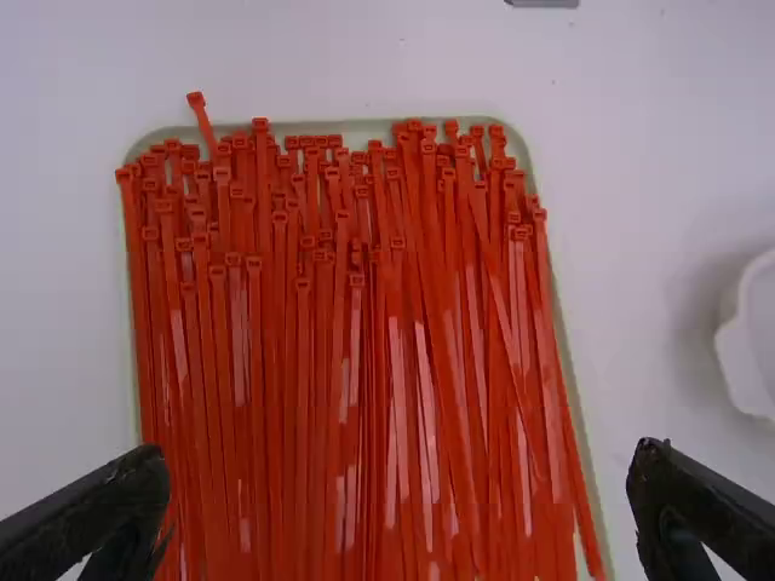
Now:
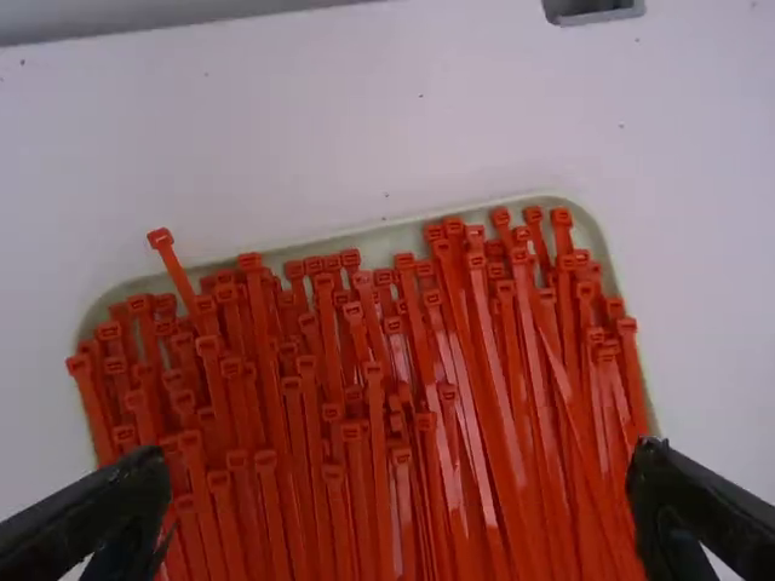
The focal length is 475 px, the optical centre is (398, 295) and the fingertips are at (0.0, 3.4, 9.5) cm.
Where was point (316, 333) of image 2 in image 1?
[303, 189]
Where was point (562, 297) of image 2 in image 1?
[492, 189]
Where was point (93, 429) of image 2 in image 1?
[128, 225]
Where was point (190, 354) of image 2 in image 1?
[206, 186]
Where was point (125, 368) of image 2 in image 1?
[157, 187]
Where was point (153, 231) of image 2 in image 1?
[191, 93]
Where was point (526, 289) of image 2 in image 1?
[464, 177]
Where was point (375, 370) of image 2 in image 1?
[343, 216]
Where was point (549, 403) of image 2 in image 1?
[475, 266]
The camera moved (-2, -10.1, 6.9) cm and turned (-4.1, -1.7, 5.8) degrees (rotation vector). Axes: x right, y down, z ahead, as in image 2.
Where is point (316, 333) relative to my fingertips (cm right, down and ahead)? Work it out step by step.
In image 1: (303, 189)
Lens distortion: small
With the camera's turn undone = (303, 189) rotated by (4.1, 1.7, -5.8) degrees = (304, 163)
Parallax in y = 163 - 333 = -170 px
Pixels from centre = 163 - 295 = -132 px
Depth = (focal length * move down - pixels from centre * move ahead) / parallax = (475 * (-10.1) - (-132) * 6.9) / (-170) = (-4797.5 - (-910.8)) / (-170) = -3886.7 / (-170) = 22.9 cm
Right of the camera = (x - centre x) * depth / focal length = (316 - 398) * 22.9 / 475 = -4.0 cm
Down from the camera = (y - centre y) * depth / focal length = (333 - 295) * 22.9 / 475 = 1.8 cm
Offset = (right, down, depth) - fingertips = (-4.0, 1.8, 22.9) - (0.0, 3.4, 9.5) = (-4.0, -1.6, 13.4) cm
Would the fingertips close on that exact spot? no
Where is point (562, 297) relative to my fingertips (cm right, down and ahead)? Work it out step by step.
In image 1: (492, 189)
Lens distortion: small
With the camera's turn undone = (492, 189) rotated by (4.1, 1.7, -5.8) degrees = (495, 142)
Parallax in y = 142 - 297 = -155 px
Pixels from centre = 142 - 295 = -153 px
Depth = (focal length * move down - pixels from centre * move ahead) / parallax = (475 * (-10.1) - (-153) * 6.9) / (-155) = (-4797.5 - (-1055.7)) / (-155) = -3741.8 / (-155) = 24.1 cm
Right of the camera = (x - centre x) * depth / focal length = (562 - 398) * 24.1 / 475 = 8.3 cm
Down from the camera = (y - centre y) * depth / focal length = (297 - 295) * 24.1 / 475 = 0.1 cm
Offset = (right, down, depth) - fingertips = (8.3, 0.1, 24.1) - (0.0, 3.4, 9.5) = (8.3, -3.3, 14.6) cm
Would the fingertips close on that exact spot? no
